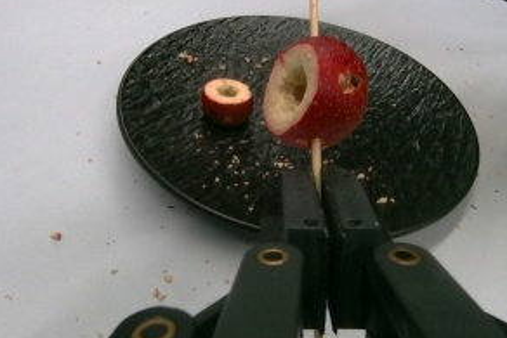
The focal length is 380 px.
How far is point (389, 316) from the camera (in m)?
0.063
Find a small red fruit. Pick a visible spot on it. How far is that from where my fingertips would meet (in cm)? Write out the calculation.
Where the fingertips would meet: at (310, 200), depth ≈ 11.4 cm
Small red fruit: at (315, 103), depth ≈ 8.2 cm
Ahead = object depth − fingertip depth = 8.2 − 11.4 = -3.2 cm
Right of the fingertips ≈ -0.2 cm
Down from the fingertips ≈ -2.3 cm
Total distance = √(ahead² + right² + down²) = √((-3.2)² + (-0.2)² + (-2.3)²) = 3.9 cm
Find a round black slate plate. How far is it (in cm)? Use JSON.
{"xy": [408, 153], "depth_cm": 21.7}
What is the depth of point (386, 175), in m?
0.202
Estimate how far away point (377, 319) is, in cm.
7.3
